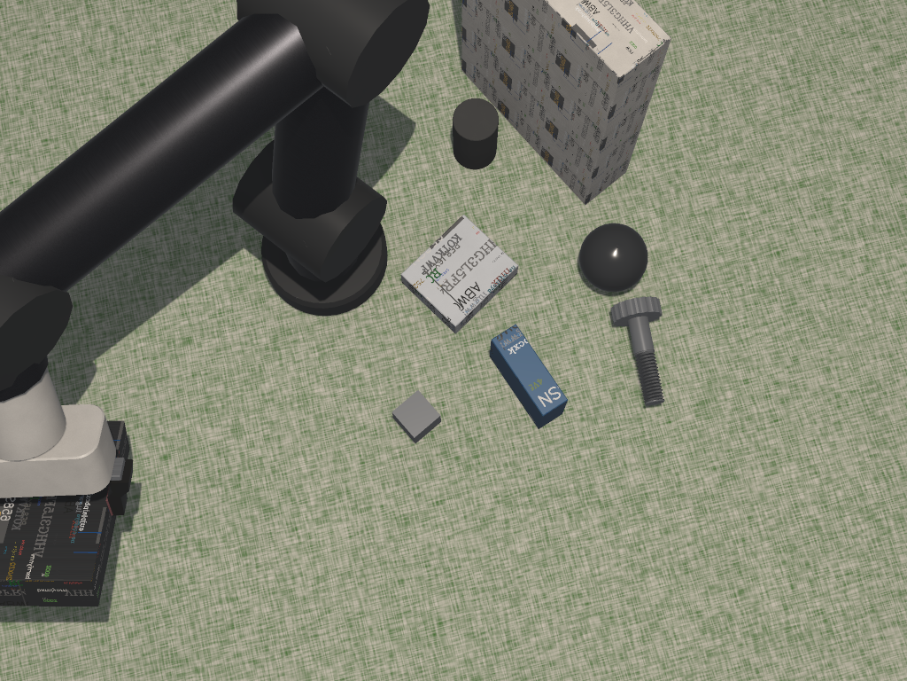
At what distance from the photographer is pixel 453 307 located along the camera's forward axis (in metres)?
1.22

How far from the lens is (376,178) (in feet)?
4.23

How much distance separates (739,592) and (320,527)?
399mm

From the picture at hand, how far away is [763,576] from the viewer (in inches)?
46.75

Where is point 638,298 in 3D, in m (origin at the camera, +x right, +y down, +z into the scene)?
(0.176, -0.040, 1.208)

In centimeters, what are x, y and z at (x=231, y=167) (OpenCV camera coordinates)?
(-22.7, -17.7, 129.3)

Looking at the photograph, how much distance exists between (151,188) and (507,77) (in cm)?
45.3

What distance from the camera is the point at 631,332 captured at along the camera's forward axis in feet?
4.00

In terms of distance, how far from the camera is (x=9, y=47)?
4.355 feet

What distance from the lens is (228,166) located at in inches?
50.91

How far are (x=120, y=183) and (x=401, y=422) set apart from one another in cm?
41.2

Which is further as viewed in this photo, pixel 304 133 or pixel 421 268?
pixel 421 268

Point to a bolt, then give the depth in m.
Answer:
[642, 341], 1.210 m

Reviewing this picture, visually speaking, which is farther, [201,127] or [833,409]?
[833,409]

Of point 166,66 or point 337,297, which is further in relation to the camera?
point 166,66

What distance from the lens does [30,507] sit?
105.7 cm

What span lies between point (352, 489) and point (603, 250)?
0.33 metres

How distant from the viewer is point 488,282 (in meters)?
1.23
